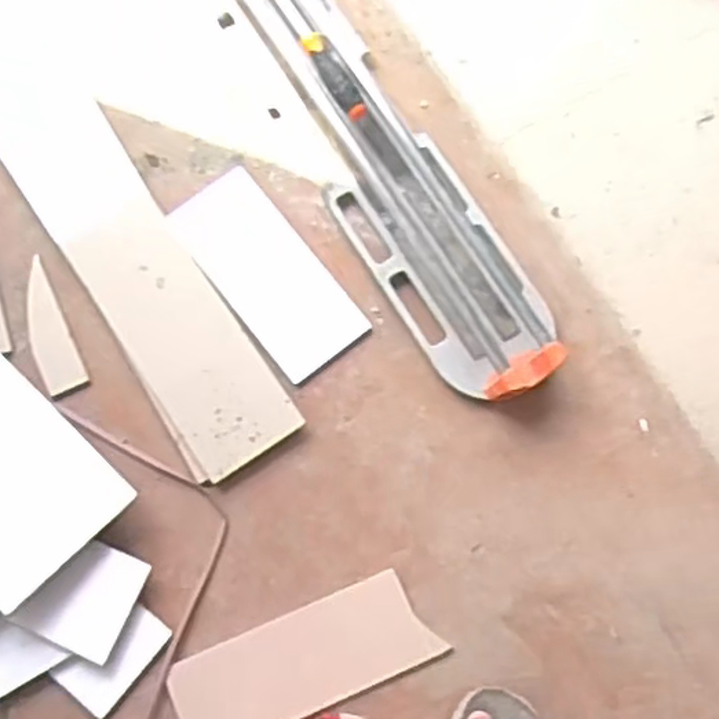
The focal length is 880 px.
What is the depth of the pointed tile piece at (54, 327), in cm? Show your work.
Endpoints: (32, 257), (86, 384)
True span ≈ 15.5 cm
Span in the image = √((86 - 32)² + (384 - 257)²) = 138 px
Depth = focal length · true span / span in the image = 880 · 15.5 / 138 = 98.8 cm
